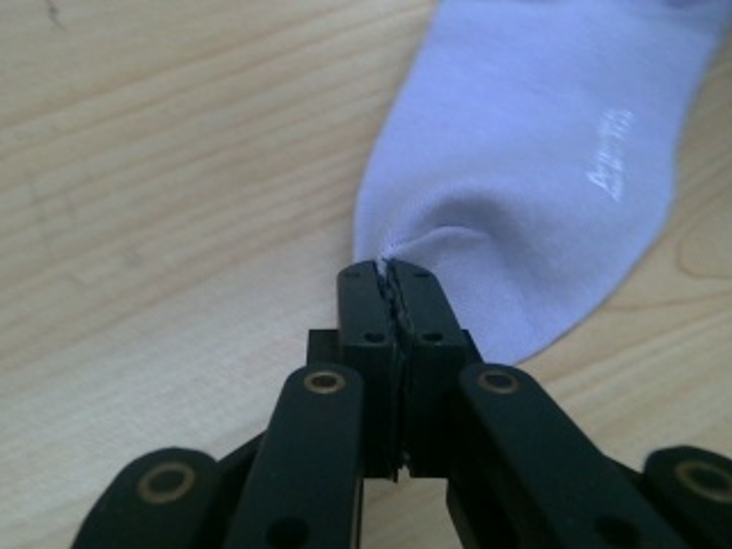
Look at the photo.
distance camera the point at (90, 371)
=> 12.5 cm
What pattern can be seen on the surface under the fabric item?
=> The surface has a light wood grain pattern.
Let me know how far beyond the point at (463, 408) the point at (108, 408) sits along the viewing direction.
=> 5.0 cm
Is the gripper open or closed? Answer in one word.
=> Closed
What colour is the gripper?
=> Black
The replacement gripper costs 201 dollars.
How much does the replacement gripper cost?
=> 201 dollars
Find the depth of the sock seen at (534, 147).
=> 15.0 cm
What's the camera's distance to the point at (124, 188)?
=> 14.4 cm
